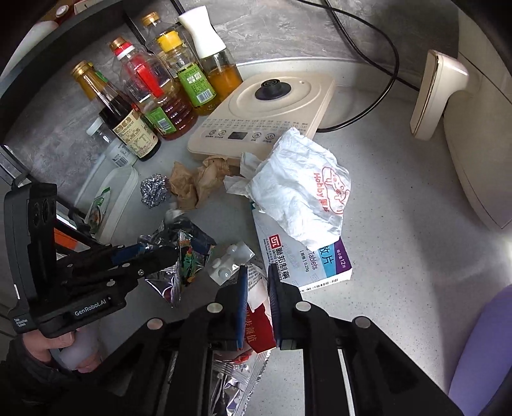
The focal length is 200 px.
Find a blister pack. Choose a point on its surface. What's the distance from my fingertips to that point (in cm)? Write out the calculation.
Where the fingertips would meet: at (257, 273), depth ≈ 12.9 cm
Blister pack: at (229, 259), depth ≈ 16.1 cm
Ahead = object depth - fingertip depth = 16.1 - 12.9 = 3.2 cm
Right of the fingertips ≈ -2.3 cm
Down from the fingertips ≈ -0.3 cm
Total distance = sqrt(ahead^2 + right^2 + down^2) = sqrt(3.2^2 + (-2.3)^2 + (-0.3)^2) = 4.0 cm
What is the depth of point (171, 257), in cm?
15.9
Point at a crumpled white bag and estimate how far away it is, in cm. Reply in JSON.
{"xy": [301, 189], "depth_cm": 13.5}
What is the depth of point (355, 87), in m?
0.249
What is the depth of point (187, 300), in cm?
18.2
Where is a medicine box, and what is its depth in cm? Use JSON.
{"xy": [307, 259], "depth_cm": 14.2}
